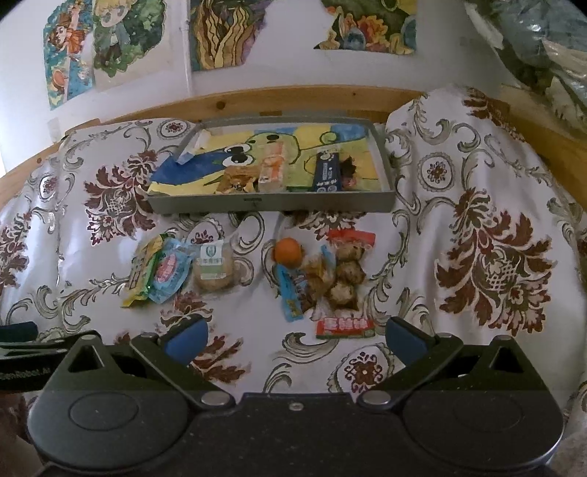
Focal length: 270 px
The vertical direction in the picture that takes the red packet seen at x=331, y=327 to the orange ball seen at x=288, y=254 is up.
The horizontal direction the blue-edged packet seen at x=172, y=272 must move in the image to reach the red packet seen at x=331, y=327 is right.
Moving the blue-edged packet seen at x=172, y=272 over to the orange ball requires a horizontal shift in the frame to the right.
